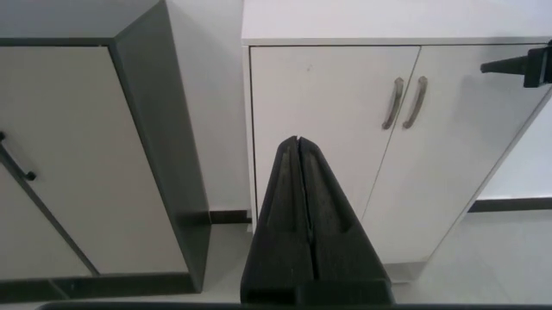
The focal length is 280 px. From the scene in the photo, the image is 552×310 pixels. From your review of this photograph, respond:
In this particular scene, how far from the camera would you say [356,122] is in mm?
488

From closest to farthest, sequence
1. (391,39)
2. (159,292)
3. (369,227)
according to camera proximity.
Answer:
(391,39), (369,227), (159,292)

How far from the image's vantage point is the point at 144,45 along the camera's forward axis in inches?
18.77

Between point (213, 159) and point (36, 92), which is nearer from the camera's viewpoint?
point (36, 92)

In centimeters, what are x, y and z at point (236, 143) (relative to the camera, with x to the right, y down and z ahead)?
(-11.5, -5.2, 85.6)

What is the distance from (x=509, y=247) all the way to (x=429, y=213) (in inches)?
25.57

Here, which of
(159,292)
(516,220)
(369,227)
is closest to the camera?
(369,227)

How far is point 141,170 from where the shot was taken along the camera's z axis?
524 mm

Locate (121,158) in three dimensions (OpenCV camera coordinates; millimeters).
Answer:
(-275, -3, 505)

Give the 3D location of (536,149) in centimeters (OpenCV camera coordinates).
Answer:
(94.3, -4.1, 100.7)

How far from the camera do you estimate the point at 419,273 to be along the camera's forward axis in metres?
0.898

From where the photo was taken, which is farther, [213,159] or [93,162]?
[213,159]

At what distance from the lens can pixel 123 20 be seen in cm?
44.5

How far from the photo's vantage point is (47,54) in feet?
1.255

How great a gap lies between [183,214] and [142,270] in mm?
226

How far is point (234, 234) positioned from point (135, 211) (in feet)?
1.670

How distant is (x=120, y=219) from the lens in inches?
24.41

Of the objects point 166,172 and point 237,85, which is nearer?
point 166,172

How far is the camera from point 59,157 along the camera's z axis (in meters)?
0.500

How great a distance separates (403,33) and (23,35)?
0.530m

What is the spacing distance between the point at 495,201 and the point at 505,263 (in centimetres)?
29.1

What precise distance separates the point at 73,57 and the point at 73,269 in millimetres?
637

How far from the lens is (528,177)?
43.85 inches
